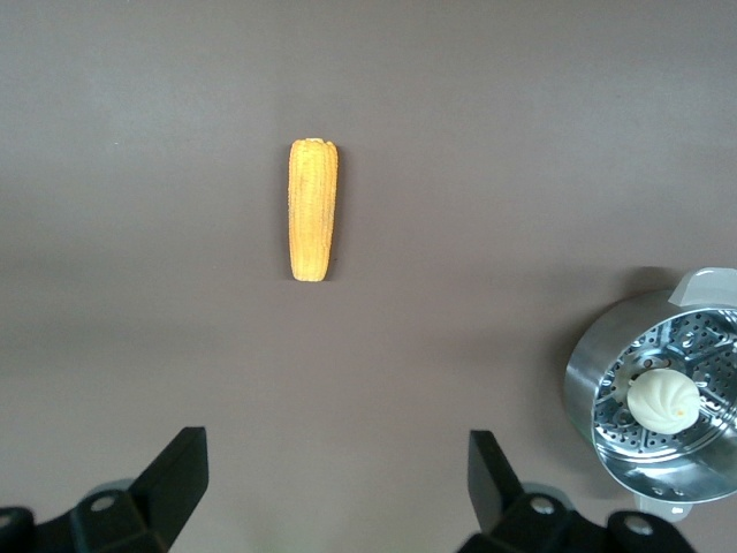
TCP correction for the corn near (313, 156) - Left: 4.6cm, up: 15.0cm
the corn near (313, 156) approach depth from the fingertips - 31.6cm
